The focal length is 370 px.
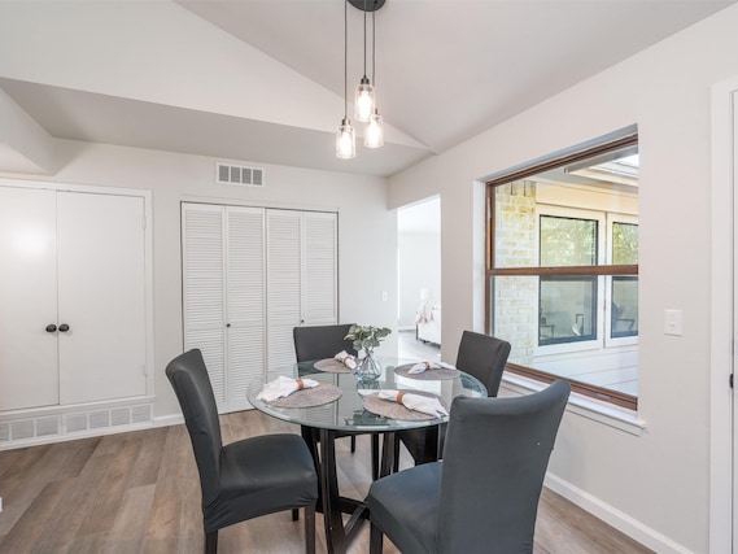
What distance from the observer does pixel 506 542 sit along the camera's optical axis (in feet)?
4.08

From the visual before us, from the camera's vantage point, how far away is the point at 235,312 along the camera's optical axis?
11.7ft

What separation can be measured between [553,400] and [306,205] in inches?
124

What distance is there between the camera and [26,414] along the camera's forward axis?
112 inches

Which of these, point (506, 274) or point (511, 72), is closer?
point (511, 72)

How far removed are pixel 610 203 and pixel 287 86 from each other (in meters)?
2.35

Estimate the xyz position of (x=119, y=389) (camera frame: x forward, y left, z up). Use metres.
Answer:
(3.15, 2.16, -0.98)

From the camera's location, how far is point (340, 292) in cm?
401

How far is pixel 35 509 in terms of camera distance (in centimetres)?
208

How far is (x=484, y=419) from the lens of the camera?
3.54 ft

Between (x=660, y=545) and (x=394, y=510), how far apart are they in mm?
1407

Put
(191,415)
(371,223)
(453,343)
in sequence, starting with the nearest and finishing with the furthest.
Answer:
(191,415) < (453,343) < (371,223)

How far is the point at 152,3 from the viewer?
2411mm

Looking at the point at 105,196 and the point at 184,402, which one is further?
the point at 105,196

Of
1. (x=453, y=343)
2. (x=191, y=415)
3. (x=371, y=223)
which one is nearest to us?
(x=191, y=415)

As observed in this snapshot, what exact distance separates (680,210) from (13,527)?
371cm

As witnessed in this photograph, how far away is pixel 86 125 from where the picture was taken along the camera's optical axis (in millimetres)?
2708

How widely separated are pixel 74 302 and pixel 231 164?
179 centimetres

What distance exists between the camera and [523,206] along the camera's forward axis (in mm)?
2794

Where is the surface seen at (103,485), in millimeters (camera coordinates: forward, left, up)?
(2319, 1697, -1330)

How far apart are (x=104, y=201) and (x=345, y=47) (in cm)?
237

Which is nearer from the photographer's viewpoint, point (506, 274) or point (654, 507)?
point (654, 507)

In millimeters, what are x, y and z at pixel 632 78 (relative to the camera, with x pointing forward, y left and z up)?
(1871, -1317, 995)
